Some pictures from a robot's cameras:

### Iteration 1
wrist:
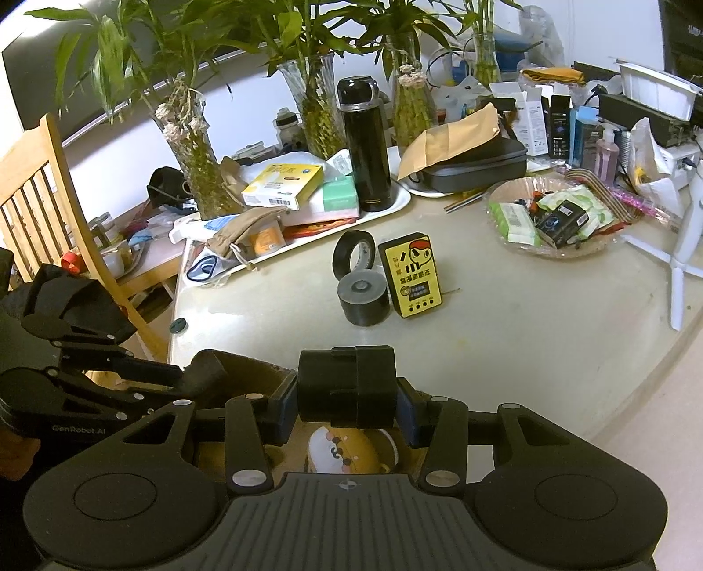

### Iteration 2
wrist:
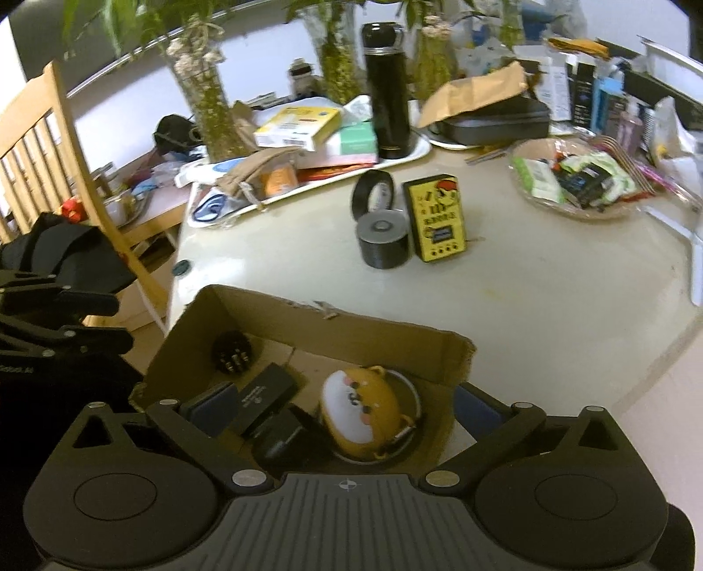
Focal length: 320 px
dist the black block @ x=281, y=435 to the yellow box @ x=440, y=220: 256 mm
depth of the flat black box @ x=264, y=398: 267 mm
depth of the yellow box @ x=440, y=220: 329 mm
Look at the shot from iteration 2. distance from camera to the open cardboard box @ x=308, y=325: 268 mm
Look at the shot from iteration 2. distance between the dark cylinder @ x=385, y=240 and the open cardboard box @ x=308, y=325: 130 mm
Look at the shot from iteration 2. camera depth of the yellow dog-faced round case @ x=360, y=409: 218 mm
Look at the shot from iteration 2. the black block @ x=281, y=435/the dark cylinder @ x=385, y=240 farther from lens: the dark cylinder
